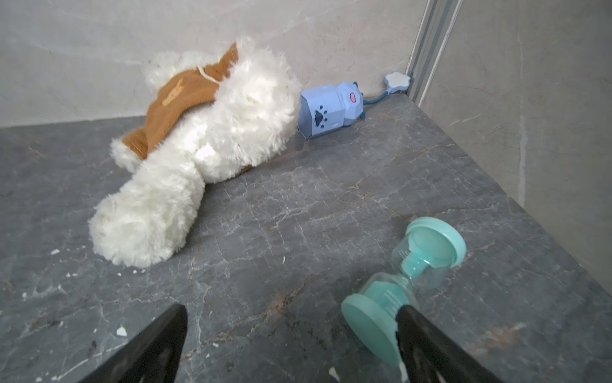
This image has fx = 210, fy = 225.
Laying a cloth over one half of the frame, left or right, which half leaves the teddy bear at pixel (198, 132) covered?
left
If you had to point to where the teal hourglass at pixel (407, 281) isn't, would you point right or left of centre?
left
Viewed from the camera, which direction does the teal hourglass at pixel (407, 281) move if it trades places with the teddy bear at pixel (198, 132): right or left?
left
